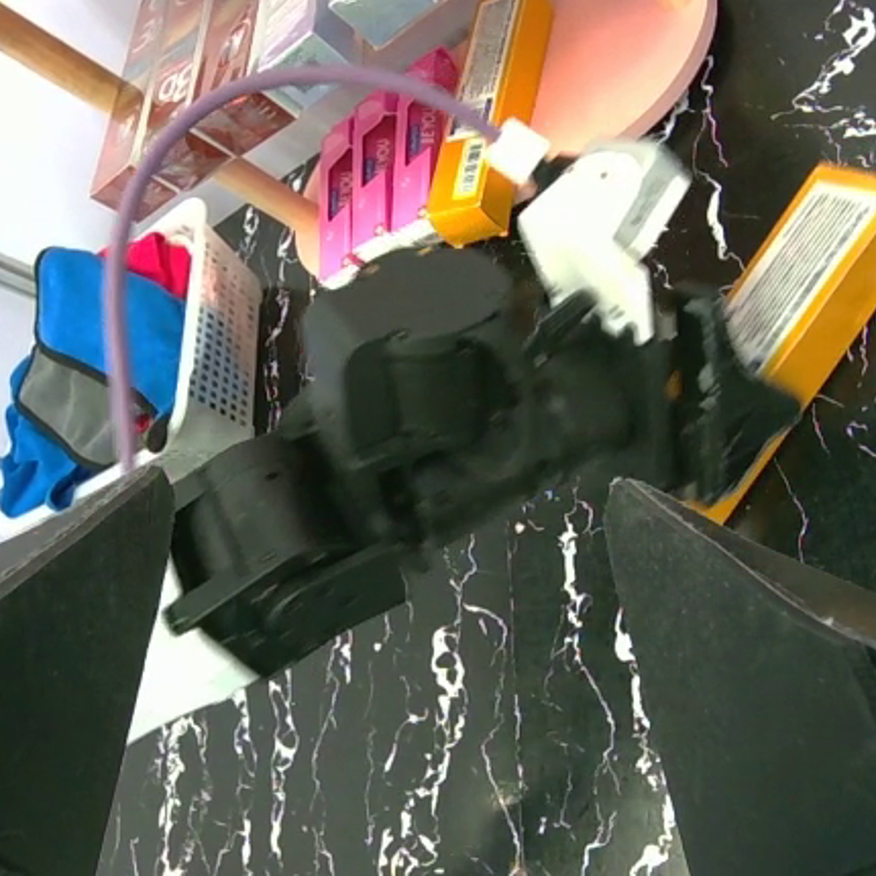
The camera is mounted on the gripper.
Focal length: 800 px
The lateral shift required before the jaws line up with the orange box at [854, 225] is 22.0 cm to the right.
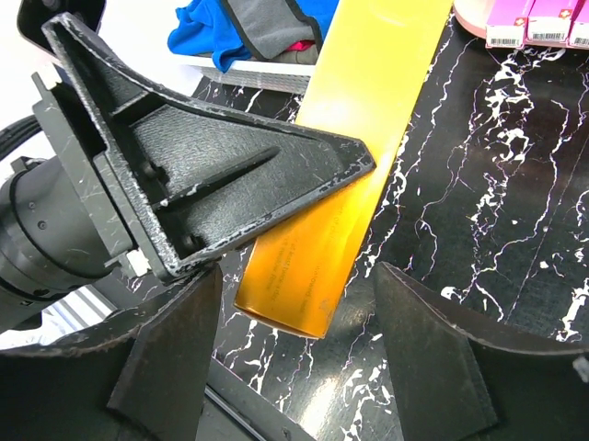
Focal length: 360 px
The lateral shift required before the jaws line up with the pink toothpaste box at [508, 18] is 22.4 cm to the right.
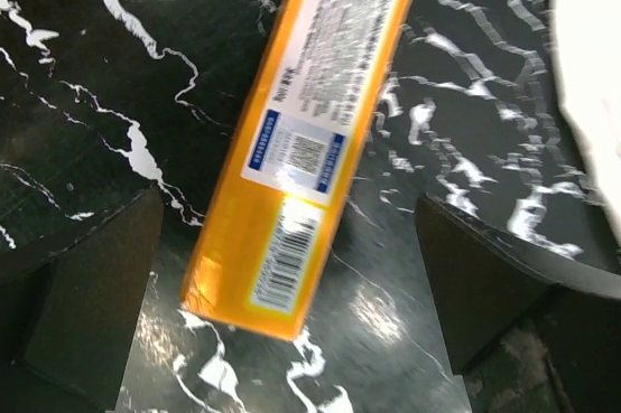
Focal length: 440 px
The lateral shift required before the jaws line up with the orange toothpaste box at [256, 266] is 1.3 cm to the left.
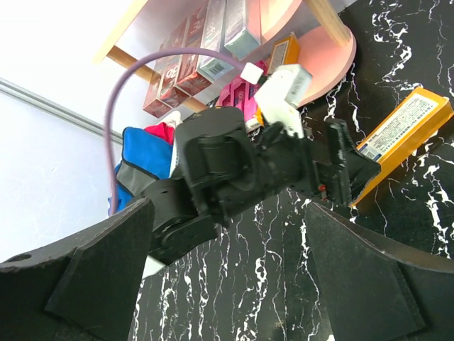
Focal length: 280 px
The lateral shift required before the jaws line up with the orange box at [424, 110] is 26.0 cm to the right.
